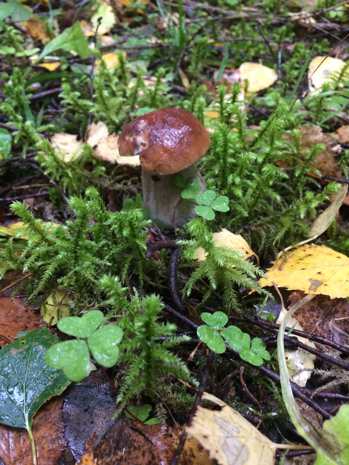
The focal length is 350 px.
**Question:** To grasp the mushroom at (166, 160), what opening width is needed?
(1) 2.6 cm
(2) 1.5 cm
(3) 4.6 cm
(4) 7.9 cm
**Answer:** (3)

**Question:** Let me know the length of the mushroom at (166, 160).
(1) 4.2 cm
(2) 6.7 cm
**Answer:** (2)

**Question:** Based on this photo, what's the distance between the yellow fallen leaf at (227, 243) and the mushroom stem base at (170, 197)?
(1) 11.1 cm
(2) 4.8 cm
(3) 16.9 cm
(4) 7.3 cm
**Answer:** (2)

